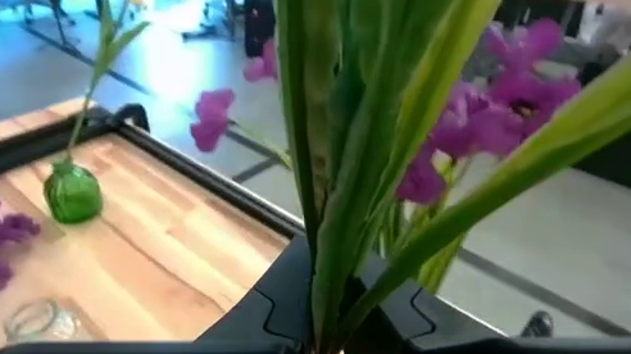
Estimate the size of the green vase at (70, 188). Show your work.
Actual span ≈ 8.3 cm
Edges: (61, 160), (82, 221)
Apparent span = √((82 − 61)² + (221 − 160)²) = 65 px
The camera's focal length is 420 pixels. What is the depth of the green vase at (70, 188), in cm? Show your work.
Distance = focal length × actual span / apparent span = 420 × 8.3 / 65 = 53.6 cm
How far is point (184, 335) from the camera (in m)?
0.415
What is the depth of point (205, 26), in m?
4.024
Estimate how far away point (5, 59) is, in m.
3.363
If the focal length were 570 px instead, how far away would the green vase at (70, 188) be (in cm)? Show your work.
Distance = focal length × actual span / apparent span = 570 × 8.3 / 65 = 72.8 cm
